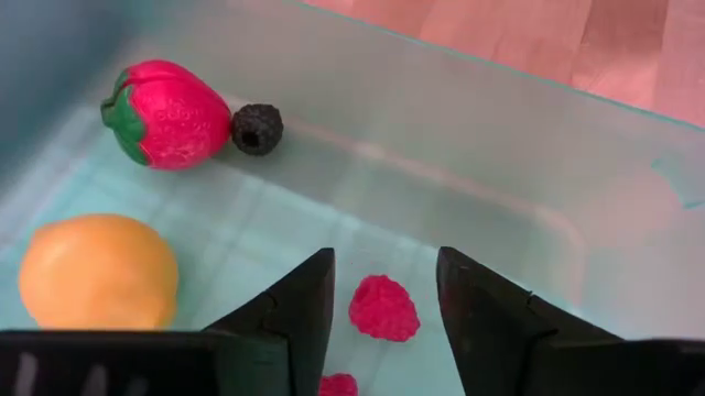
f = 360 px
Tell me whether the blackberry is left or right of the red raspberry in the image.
left
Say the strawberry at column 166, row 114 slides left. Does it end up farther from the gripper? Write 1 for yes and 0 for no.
1
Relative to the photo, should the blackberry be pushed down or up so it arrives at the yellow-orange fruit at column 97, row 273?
down
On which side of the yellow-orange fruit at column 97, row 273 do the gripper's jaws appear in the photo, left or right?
right
